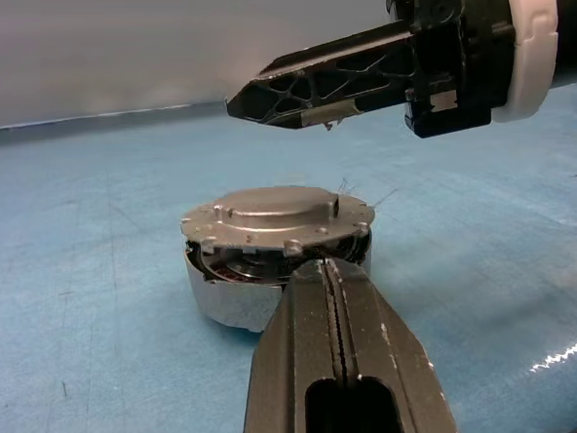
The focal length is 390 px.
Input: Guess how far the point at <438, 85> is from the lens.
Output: Seen from the camera, the point at <438, 85> lies at a depth of 5.1 in.
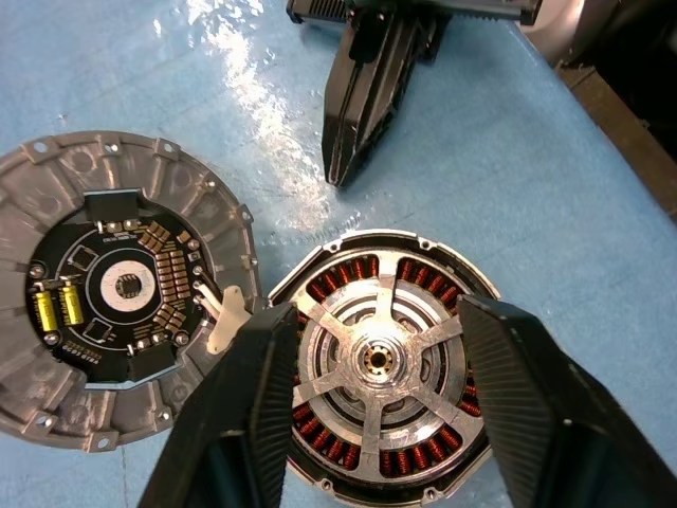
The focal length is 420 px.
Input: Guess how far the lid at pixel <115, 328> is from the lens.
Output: Seen from the camera, the lid at pixel <115, 328> lies at a depth of 5.0 in.
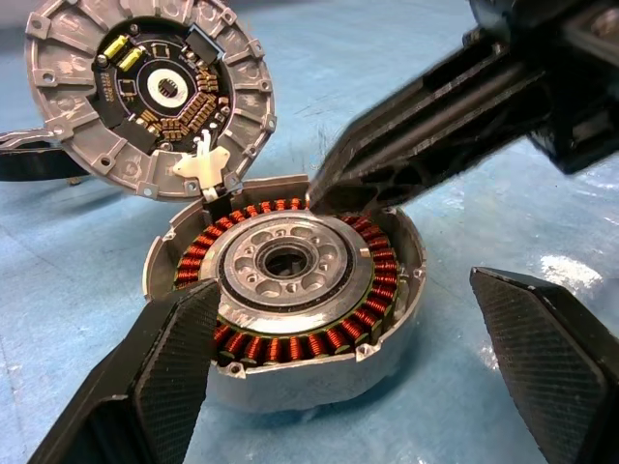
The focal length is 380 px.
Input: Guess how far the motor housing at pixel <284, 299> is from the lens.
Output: Seen from the camera, the motor housing at pixel <284, 299> lies at a depth of 4.8 in.
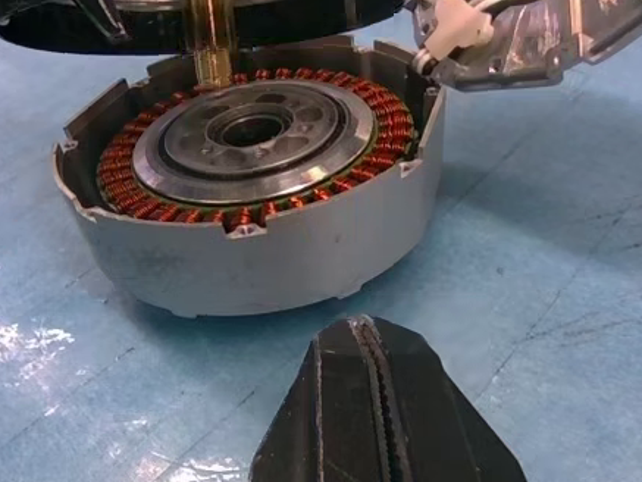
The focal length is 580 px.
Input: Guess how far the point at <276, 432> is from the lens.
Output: Seen from the camera, the point at <276, 432> lies at a depth of 2.8 in.
